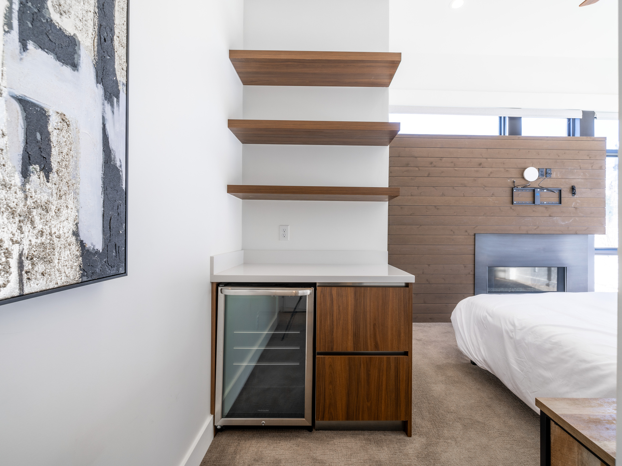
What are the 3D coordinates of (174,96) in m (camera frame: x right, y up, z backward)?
(-0.52, 0.52, -1.23)

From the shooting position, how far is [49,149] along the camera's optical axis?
0.62 metres

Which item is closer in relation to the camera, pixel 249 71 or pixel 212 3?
pixel 212 3

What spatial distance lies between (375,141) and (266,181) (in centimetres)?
85

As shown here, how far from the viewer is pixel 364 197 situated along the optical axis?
7.15ft

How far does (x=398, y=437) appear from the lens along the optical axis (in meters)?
1.72

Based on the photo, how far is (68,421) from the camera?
2.41ft

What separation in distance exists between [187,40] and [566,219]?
184 inches

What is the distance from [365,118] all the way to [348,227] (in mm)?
831

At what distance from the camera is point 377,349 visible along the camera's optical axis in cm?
171

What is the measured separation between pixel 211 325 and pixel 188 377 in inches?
13.1

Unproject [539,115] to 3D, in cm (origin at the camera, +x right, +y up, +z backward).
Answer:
(298, 153, -398)

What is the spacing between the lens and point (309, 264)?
7.56ft

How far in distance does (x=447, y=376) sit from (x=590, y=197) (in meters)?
3.35

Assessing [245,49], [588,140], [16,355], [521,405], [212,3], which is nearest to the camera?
[16,355]

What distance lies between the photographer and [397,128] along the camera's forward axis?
6.45 feet

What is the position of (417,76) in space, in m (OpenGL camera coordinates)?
(1.34, 1.96, -3.90)

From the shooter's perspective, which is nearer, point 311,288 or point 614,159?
point 311,288

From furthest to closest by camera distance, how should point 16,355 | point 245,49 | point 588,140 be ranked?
point 588,140 > point 245,49 > point 16,355

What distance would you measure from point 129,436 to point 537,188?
15.4ft

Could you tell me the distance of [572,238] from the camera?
13.0 ft

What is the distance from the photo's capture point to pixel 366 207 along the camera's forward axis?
2.38 metres
